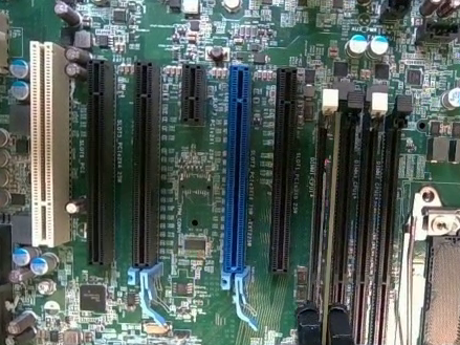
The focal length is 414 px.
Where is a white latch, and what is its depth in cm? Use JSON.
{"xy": [331, 101], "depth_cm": 17.0}
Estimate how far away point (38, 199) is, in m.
0.17
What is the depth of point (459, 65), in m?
0.19
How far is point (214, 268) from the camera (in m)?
0.19
